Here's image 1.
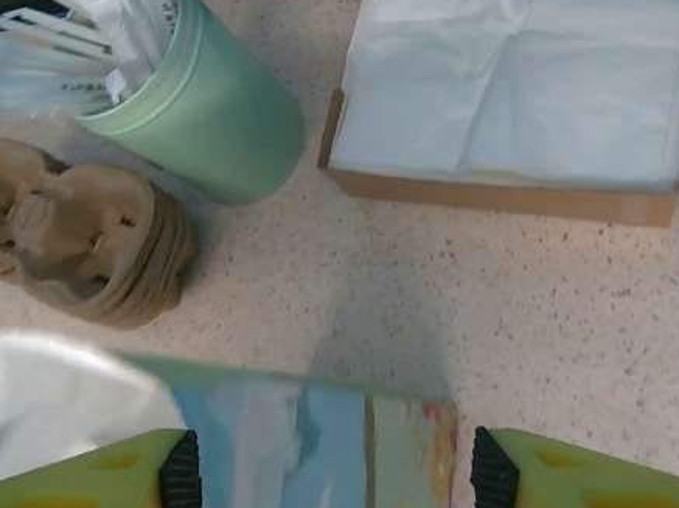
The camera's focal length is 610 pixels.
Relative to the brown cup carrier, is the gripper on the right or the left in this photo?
right

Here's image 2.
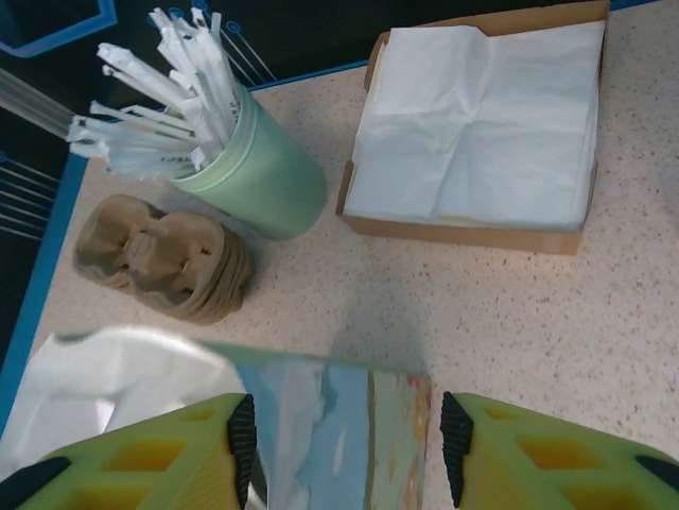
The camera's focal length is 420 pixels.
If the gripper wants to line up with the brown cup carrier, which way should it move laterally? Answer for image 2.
left

